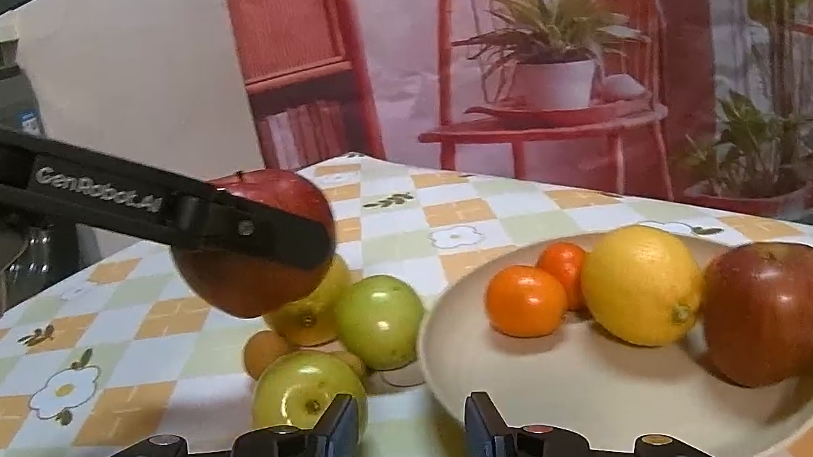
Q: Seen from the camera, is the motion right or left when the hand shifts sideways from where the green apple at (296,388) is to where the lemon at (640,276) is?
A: Right.
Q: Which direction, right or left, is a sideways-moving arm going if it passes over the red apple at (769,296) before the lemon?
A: Left.
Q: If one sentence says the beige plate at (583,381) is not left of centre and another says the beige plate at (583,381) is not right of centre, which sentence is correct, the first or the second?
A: The first.
